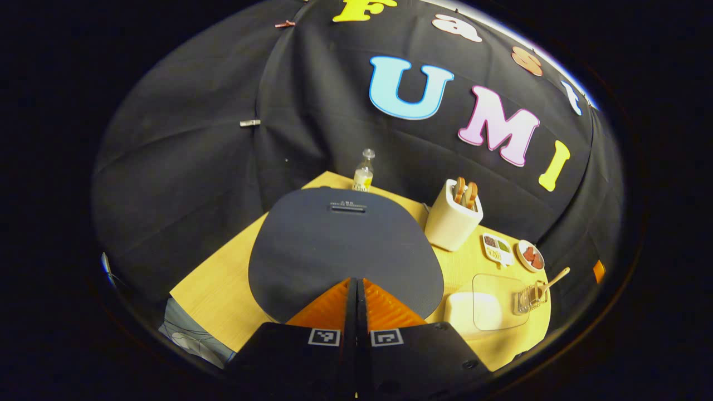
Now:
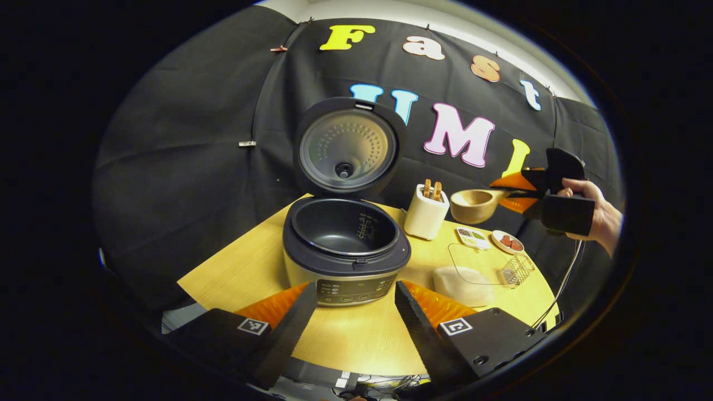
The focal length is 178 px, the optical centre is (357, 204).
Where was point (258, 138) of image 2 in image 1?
[262, 116]
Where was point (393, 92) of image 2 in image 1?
[424, 68]
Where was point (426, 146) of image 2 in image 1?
[461, 133]
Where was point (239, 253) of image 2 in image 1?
[228, 262]
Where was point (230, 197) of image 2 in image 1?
[233, 182]
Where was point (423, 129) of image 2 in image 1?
[458, 113]
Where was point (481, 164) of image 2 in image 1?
[520, 162]
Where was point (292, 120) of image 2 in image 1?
[301, 96]
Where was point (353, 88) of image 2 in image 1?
[374, 60]
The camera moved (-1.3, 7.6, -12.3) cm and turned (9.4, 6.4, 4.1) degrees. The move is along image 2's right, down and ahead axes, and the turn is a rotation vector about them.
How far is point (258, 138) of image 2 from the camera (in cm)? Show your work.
In image 1: (262, 116)
Lens distortion: too large to triangulate
Depth ~ 78.8 cm
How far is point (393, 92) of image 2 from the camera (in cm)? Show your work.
In image 1: (424, 68)
Lens distortion: too large to triangulate
Depth ~ 69.1 cm
